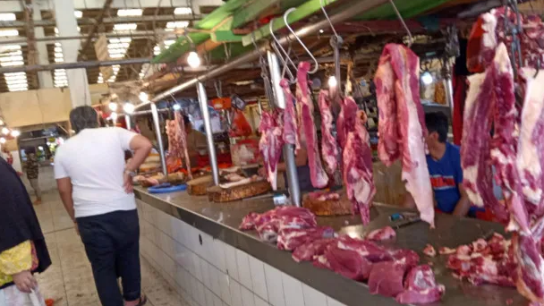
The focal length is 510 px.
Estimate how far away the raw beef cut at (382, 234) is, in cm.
275.4
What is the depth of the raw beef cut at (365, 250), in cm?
231.4
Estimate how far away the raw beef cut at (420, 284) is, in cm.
185.3
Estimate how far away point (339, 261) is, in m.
2.225
